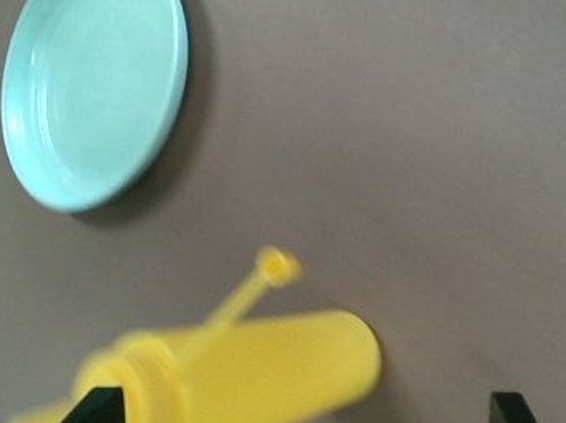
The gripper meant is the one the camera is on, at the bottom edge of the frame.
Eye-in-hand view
Before approaching the mint-green plate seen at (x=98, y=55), the arm must first move 18cm to the left and 12cm up.
Seen from the camera, the yellow squeeze bottle lies at a depth of 22cm.
With the gripper as reference, the yellow squeeze bottle sits to the left.
